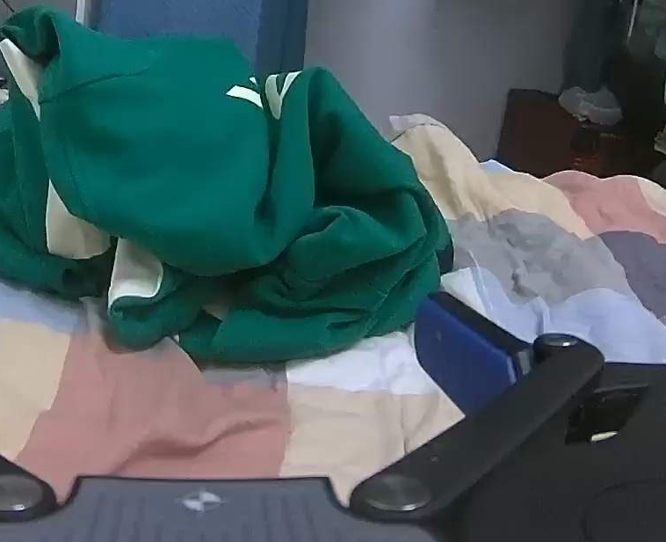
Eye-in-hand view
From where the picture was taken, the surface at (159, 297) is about 46.4 centimeters away.
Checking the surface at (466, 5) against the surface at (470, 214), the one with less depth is the surface at (470, 214).
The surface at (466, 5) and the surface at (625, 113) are 71.4 centimeters apart.
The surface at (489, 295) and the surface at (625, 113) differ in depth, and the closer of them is the surface at (489, 295).
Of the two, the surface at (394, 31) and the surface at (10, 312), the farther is the surface at (394, 31).
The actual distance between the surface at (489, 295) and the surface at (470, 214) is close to 18.0 centimeters.
